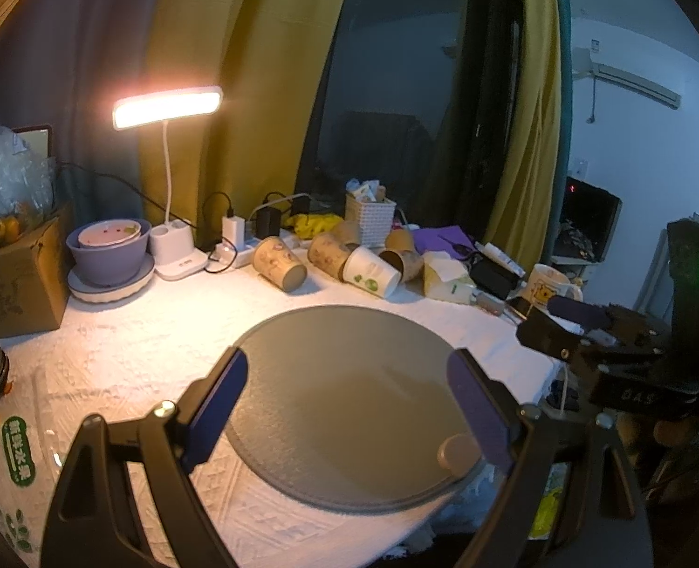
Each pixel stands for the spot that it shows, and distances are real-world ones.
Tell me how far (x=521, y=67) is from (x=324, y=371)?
1395mm

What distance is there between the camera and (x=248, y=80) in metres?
0.406

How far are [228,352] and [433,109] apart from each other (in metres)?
1.227

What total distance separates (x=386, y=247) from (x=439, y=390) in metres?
0.398

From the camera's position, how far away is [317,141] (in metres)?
0.642

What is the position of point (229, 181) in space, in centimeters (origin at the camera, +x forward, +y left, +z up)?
(50.6, 23.8, 20.4)

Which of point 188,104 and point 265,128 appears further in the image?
point 265,128

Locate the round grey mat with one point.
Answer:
[347,395]

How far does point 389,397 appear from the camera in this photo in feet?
0.985

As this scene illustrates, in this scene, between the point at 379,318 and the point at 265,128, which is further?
the point at 265,128

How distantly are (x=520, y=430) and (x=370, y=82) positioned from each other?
89.1 centimetres

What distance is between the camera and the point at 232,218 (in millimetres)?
515

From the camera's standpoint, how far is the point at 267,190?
580 millimetres

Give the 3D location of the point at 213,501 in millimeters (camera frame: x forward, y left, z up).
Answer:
(160, 108, -176)

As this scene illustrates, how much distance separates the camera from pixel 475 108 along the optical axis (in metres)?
1.016

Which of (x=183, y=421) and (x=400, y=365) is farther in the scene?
(x=400, y=365)

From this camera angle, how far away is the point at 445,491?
19.9cm

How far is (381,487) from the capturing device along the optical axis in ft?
0.661
